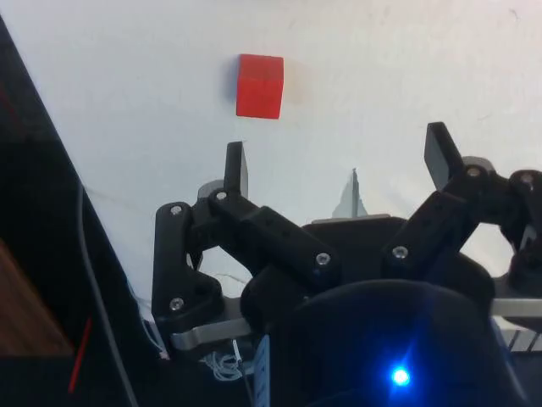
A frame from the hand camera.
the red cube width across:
4.9 cm.
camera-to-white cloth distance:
58.4 cm.
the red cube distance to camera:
54.4 cm.
